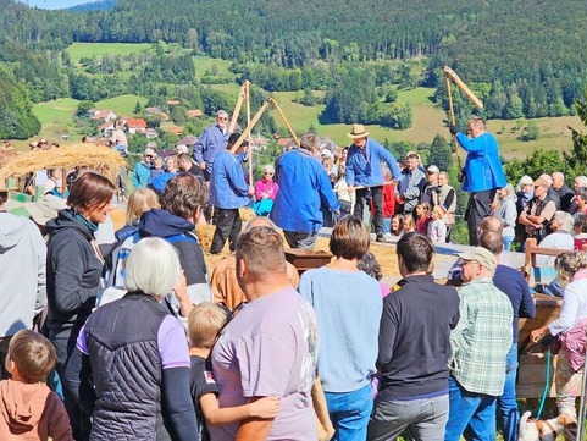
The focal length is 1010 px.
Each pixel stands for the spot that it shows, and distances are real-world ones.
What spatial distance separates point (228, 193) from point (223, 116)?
7.74 ft

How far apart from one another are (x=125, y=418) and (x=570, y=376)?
3873 millimetres

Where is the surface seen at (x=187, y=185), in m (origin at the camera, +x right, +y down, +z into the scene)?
(-0.62, -0.21, 5.91)

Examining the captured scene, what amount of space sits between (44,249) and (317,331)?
7.92 ft

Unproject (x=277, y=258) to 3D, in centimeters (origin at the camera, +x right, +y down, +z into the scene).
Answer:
(-6, 15, 400)

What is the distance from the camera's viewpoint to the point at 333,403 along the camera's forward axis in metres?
5.31

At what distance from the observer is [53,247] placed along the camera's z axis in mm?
5272

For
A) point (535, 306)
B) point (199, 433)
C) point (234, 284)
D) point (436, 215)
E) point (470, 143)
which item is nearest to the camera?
point (199, 433)

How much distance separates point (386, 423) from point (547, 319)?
8.90 feet

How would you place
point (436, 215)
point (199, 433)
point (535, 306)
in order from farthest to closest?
point (436, 215) → point (535, 306) → point (199, 433)

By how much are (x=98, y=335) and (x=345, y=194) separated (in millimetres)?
10570

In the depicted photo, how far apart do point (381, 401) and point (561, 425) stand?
169cm

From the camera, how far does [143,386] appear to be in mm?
4304

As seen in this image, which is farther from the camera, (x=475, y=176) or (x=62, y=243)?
(x=475, y=176)

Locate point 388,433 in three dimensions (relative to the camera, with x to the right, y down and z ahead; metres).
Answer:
(0.52, 1.16, 5.55)

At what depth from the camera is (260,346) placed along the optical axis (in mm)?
3820

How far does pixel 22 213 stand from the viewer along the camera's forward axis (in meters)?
8.91

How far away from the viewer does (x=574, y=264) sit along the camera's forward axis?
704cm

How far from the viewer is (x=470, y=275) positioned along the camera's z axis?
6.02 m

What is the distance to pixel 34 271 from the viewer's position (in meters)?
5.95

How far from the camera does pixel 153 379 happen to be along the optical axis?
4305 millimetres

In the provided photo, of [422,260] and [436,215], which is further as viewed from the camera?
[436,215]

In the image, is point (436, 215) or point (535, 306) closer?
point (535, 306)
